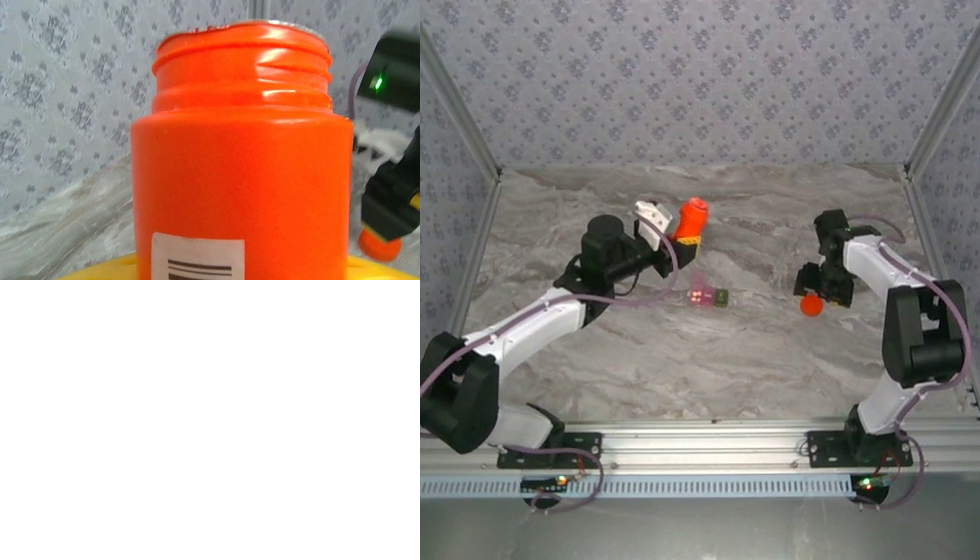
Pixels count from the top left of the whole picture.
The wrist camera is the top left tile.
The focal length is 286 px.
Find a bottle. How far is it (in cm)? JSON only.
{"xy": [243, 195], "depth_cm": 4.7}
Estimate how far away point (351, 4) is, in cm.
60.2
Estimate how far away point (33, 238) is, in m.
0.397
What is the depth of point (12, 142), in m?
0.409
